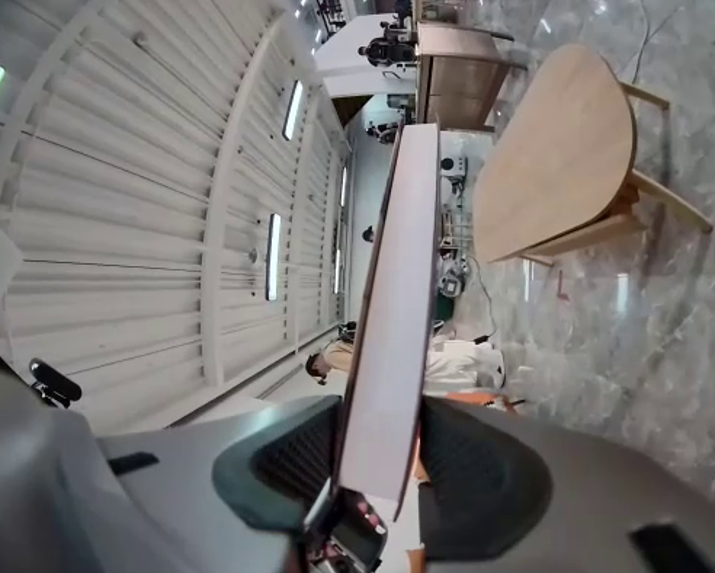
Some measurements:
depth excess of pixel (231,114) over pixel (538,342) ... 3.3 ft.
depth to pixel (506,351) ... 4.4 ft.
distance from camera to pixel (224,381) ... 6.8 ft.
